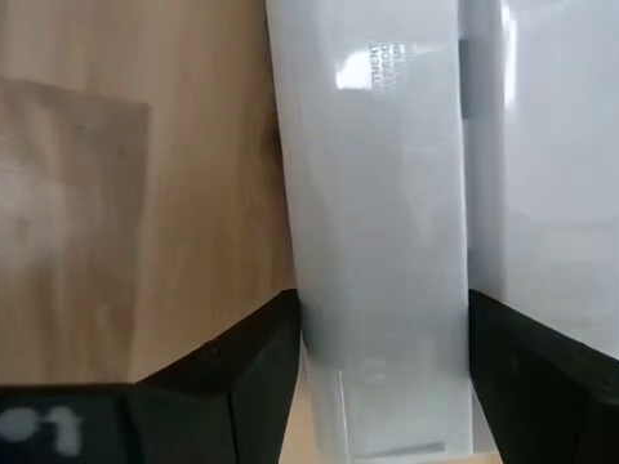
Quick one: pixel 258,121 or pixel 297,79, which is farther out from the camera? Pixel 258,121 lies farther out.
Quick one: pixel 217,221 or pixel 374,159, which is farther out from the camera? Pixel 217,221 lies farther out.
Depth reading at pixel 0,173? (Unit: inches) Round it. Its depth is about 4 inches.
Camera distance of pixel 418,156? (Unit: inches) Round it. About 4 inches from the camera.
